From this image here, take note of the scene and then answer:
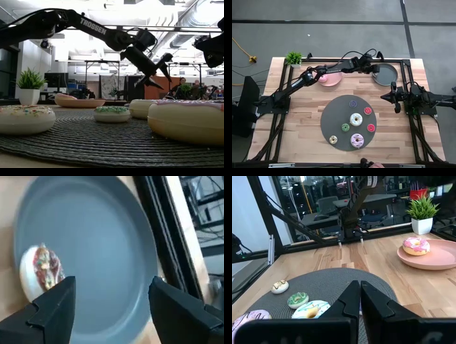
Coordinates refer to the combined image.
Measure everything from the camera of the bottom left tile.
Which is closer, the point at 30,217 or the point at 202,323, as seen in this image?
the point at 202,323

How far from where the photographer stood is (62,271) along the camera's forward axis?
0.529 feet

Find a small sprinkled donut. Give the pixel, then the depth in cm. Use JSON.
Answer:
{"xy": [41, 270], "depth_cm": 14.4}

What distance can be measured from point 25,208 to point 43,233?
2.4 centimetres

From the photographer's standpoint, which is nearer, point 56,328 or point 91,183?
point 56,328

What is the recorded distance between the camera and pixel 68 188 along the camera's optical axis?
19.4cm

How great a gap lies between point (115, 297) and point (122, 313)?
0.019 metres

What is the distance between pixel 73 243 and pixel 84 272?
0.094 ft

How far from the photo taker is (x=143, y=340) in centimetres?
25.4

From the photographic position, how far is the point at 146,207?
306mm

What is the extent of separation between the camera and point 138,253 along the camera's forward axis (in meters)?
0.265

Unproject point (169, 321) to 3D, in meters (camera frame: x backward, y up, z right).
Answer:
(-0.085, -0.025, 0.023)

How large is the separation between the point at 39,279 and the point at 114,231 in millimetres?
118

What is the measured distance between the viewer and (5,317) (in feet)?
0.466

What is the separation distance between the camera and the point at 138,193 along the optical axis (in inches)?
11.94

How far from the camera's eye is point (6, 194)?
15.3cm

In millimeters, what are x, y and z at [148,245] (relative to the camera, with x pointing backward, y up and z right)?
(-276, 20, 47)
